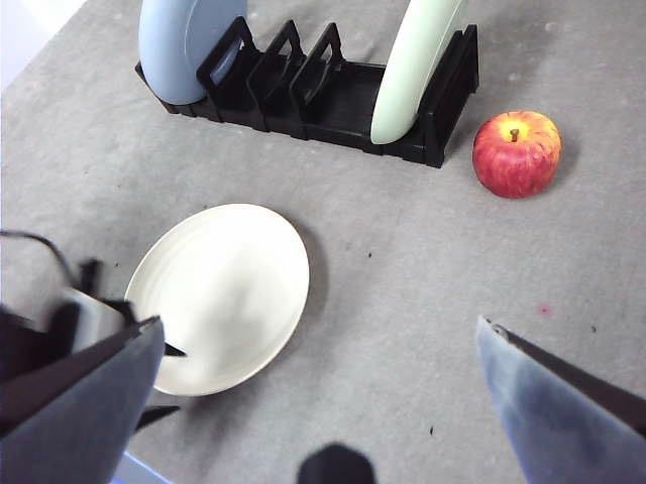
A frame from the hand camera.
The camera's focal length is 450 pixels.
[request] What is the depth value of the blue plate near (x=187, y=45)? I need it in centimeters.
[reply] 48.9 cm
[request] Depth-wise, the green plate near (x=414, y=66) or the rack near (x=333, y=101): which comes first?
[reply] the green plate
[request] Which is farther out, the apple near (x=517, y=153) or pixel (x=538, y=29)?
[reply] pixel (x=538, y=29)
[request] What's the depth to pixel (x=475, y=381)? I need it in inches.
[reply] 14.2 in
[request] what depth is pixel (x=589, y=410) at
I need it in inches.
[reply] 3.4 in
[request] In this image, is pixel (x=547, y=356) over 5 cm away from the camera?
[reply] yes
